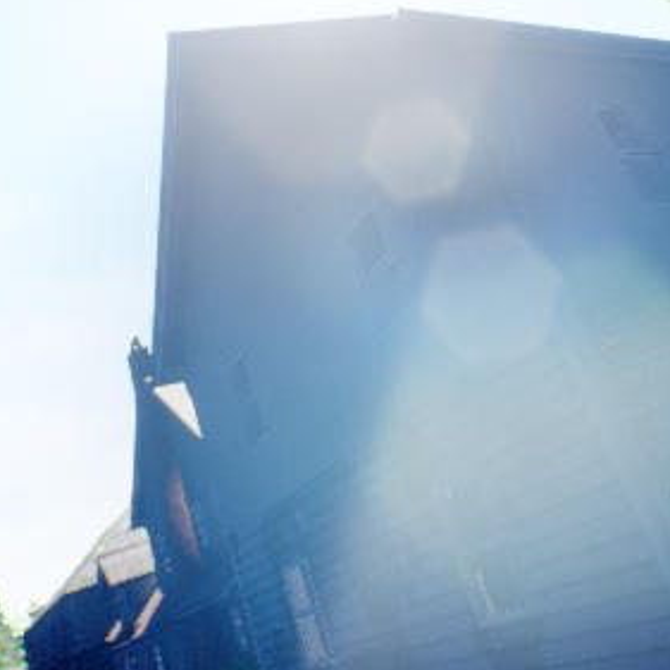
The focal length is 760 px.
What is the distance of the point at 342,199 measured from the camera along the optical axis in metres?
10.3

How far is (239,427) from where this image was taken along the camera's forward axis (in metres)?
14.5

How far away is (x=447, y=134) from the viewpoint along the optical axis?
817 cm

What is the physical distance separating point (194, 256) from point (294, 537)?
565 centimetres

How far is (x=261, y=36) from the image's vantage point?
1052 centimetres

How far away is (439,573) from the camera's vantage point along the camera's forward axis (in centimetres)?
970

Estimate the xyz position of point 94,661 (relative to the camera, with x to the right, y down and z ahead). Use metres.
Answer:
(-12.71, 17.31, 47.86)

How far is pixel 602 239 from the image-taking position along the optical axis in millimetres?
7974

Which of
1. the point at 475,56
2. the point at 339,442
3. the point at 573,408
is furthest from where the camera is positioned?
the point at 339,442

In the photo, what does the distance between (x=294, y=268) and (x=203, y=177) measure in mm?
3700

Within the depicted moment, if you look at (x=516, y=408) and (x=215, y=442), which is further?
(x=215, y=442)

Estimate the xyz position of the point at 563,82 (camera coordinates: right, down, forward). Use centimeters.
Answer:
(286, -317, 891)

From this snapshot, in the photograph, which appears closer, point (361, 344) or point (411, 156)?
point (411, 156)

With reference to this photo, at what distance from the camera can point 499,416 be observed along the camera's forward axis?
8.24 m

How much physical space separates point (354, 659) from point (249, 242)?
6.48m

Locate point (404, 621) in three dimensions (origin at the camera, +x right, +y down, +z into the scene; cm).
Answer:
(97, 361, 1060)

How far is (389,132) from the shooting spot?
9.11m

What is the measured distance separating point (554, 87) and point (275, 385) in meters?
6.69

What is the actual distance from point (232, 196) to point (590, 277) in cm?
748

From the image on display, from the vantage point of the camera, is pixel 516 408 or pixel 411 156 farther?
pixel 411 156

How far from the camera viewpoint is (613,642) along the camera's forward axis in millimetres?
7370

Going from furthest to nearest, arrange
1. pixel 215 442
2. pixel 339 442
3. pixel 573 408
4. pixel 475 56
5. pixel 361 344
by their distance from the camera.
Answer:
pixel 215 442, pixel 339 442, pixel 361 344, pixel 475 56, pixel 573 408

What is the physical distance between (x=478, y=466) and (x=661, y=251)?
3.21m
